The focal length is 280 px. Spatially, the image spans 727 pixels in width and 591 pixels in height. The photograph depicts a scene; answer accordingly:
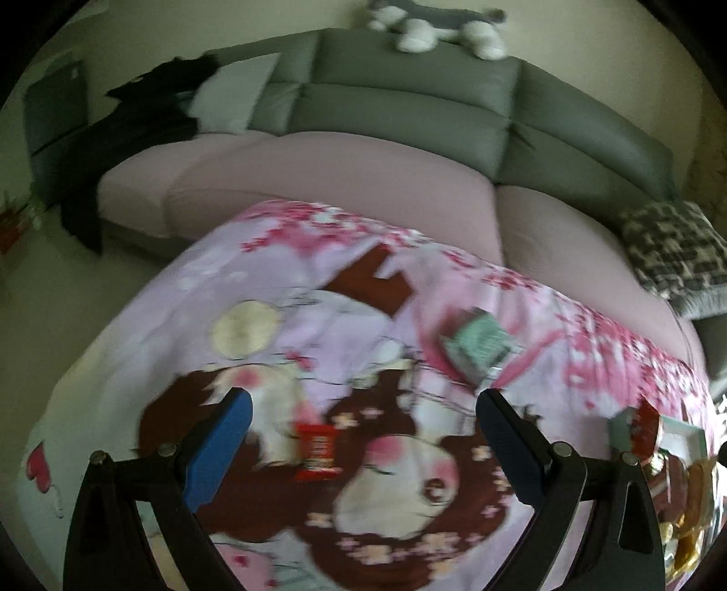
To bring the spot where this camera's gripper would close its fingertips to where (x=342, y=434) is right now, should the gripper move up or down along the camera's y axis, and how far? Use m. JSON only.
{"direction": "down", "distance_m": 0.053}

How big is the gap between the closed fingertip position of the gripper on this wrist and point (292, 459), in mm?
89

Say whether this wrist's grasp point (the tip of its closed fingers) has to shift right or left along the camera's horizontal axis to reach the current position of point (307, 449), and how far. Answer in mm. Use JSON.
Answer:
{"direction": "left", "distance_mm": 36}

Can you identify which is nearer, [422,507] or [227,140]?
[422,507]

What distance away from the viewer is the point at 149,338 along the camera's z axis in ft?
0.67

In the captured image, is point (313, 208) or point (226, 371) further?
point (313, 208)

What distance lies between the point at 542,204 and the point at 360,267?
0.63 metres

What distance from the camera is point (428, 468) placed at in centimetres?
17.4

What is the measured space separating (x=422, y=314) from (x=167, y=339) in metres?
0.24

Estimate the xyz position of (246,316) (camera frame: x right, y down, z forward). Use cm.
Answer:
(-10.2, 0.3, 23.3)

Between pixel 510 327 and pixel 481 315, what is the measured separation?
0.182 ft

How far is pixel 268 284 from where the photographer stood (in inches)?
10.40

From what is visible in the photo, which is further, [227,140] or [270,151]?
[227,140]

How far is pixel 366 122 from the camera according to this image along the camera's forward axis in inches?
30.45

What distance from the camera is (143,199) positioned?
560mm

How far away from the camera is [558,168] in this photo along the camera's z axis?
64.7cm

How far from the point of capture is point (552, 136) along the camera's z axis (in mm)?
637

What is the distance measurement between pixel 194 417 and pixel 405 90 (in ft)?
3.43

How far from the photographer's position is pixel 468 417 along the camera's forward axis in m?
0.20

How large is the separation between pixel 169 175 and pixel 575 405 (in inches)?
37.46

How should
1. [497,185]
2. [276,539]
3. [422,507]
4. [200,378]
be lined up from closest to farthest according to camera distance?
[276,539] → [422,507] → [200,378] → [497,185]

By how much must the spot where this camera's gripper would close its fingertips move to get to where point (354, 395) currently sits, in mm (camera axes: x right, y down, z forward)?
(-6, 28, 76)

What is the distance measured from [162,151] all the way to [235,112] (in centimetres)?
31.3

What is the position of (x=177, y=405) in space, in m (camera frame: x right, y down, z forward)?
(-0.141, 0.070, 0.170)

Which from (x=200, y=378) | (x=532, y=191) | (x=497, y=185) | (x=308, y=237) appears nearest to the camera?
(x=200, y=378)

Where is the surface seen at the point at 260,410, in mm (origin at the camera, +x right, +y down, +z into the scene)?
(-74, 71, 185)

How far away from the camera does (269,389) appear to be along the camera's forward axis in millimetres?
196
